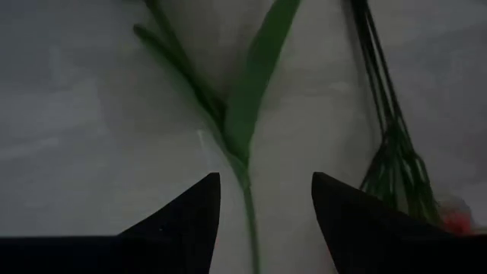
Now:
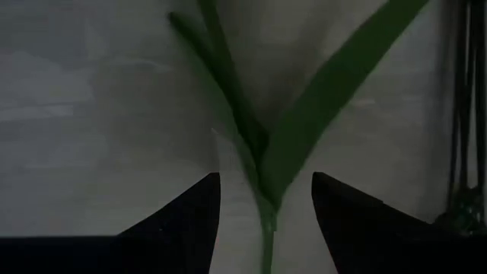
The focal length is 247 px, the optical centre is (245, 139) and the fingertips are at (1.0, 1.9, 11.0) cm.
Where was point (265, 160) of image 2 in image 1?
[227, 125]
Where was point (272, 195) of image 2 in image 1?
[239, 154]
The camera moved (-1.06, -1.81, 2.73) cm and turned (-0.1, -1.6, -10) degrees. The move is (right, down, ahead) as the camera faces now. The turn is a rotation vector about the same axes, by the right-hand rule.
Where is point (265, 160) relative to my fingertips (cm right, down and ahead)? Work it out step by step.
In image 1: (227, 125)
Lens distortion: small
Without the rotation = (227, 125) rotated by (0.1, 1.6, 10) degrees = (237, 122)
Shift in y = 122 - 160 = -38 px
Pixels from centre = 122 - 139 = -17 px
Depth = (focal length · move down - pixels from centre · move ahead) / shift = (247 · (-1.81) - (-17) · 2.73) / (-38) = (-447.07 - (-46.41)) / (-38) = -400.66 / (-38) = 10.5 cm
Right of the camera = (x - centre x) · depth / focal length = (265 - 245) · 10.5 / 247 = 0.9 cm
Down from the camera = (y - centre y) · depth / focal length = (160 - 139) · 10.5 / 247 = 0.9 cm
From the fingertips = (right, down, depth) - fingertips = (0.9, 0.9, 10.5) - (1.0, 1.9, 11.0) = (-0.1, -1.0, -0.5) cm
Between the fingers? maybe
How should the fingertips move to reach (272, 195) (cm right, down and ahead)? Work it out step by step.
In image 1: (239, 154)
Lens distortion: small
Without the rotation = (239, 154) rotated by (0.1, 1.6, 10) degrees = (243, 153)
Shift in y = 153 - 195 = -42 px
Pixels from centre = 153 - 139 = 14 px
Depth = (focal length · move down - pixels from centre · move ahead) / shift = (247 · (-1.81) - 14 · 2.73) / (-42) = (-447.07 - 38.22) / (-42) = -485.29 / (-42) = 11.6 cm
Right of the camera = (x - centre x) · depth / focal length = (272 - 245) · 11.6 / 247 = 1.3 cm
Down from the camera = (y - centre y) · depth / focal length = (195 - 139) · 11.6 / 247 = 2.6 cm
From the fingertips = (right, down, depth) - fingertips = (1.3, 2.6, 11.6) - (1.0, 1.9, 11.0) = (0.3, 0.7, 0.6) cm
Between the fingers? yes
